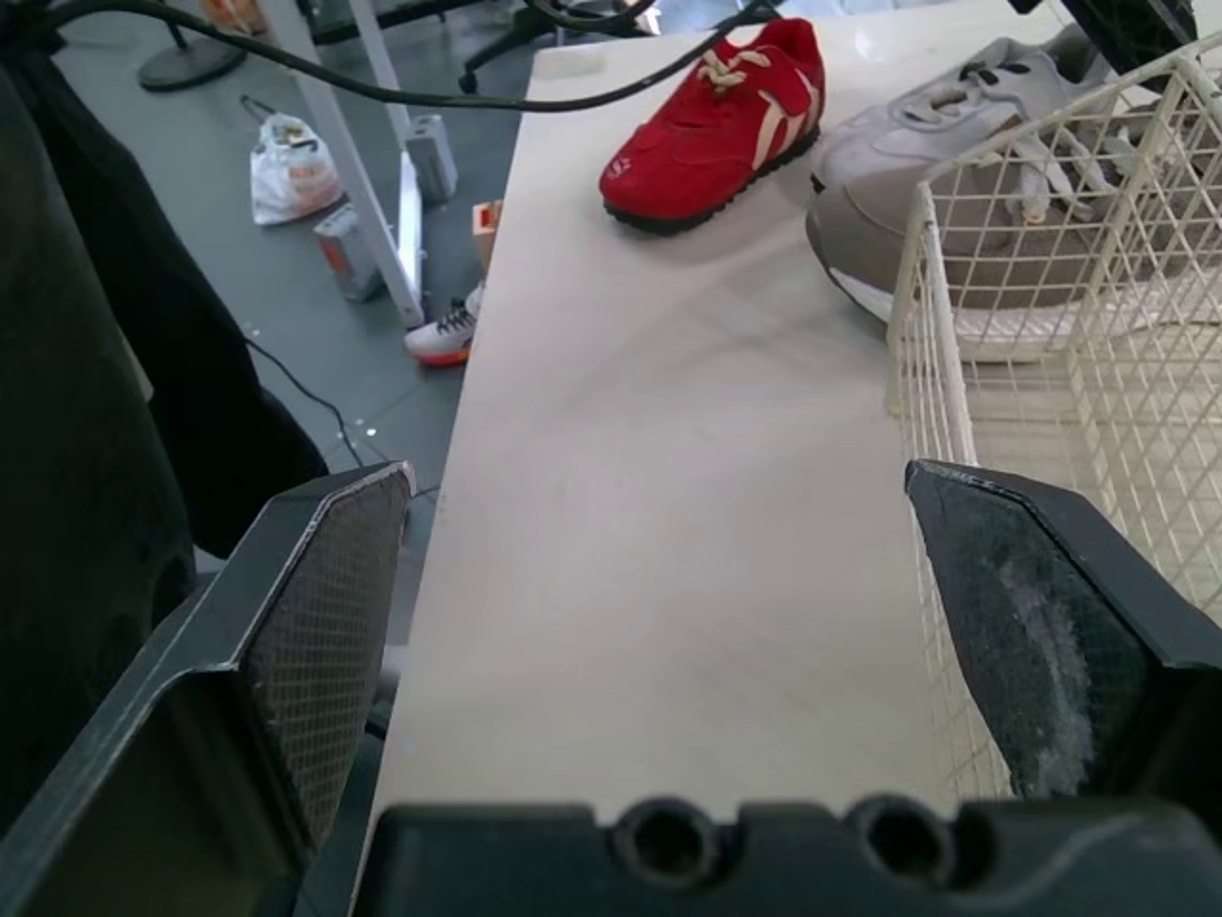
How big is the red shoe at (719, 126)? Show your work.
Real span ≈ 15.2 cm
Endpoints: (605, 207), (819, 57)
Apparent span = √((819 - 605)² + (207 - 57)²) = 261 px
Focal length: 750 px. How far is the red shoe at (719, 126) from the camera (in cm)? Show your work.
Distance = focal length × real span / apparent span = 750 × 15.2 / 261 = 43.7 cm
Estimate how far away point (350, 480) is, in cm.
8.7
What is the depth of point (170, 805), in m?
0.06
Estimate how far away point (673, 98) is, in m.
0.44
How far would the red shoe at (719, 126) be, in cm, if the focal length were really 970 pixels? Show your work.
Distance = focal length × real span / apparent span = 970 × 15.2 / 261 = 56.5 cm
